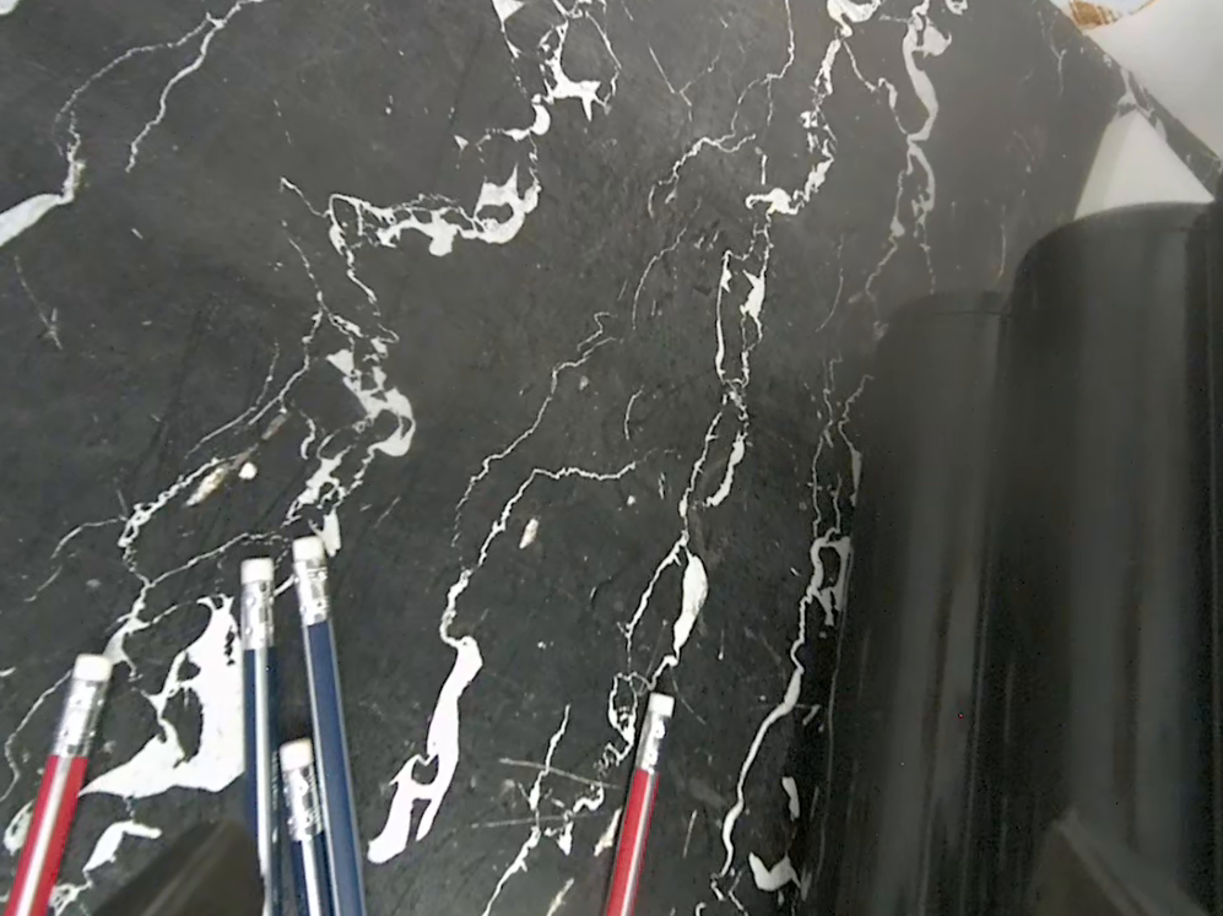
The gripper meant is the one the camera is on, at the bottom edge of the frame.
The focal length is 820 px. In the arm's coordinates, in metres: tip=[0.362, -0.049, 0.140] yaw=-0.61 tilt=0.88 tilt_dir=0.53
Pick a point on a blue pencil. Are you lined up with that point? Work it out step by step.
Blue pencil: at (347, 895)
Spot straight below the gripper: (421, 767)
Error right in the picture ≈ -0.015 m
Error up in the picture ≈ -0.024 m
Picture right, in the arm's axes = (cos(yaw), sin(yaw)) = (cos(-0.61), sin(-0.61)) = (0.820, -0.573)
Picture up, in the arm's axes = (-sin(yaw), cos(yaw)) = (0.573, 0.820)
Move = error right * picture right + error up * picture up = -0.015 * (0.820, -0.573) + (-0.024) * (0.573, 0.820) = (-0.026, -0.011) m
New position = tip + move = (0.362, -0.049) + (-0.026, -0.011) = (0.336, -0.060) m
Length of the move = sqrt((-0.026)^2 + (-0.011)^2) = 0.028 m
Lined up (within 0.02 m)? 0.028 >= 0.02, so no
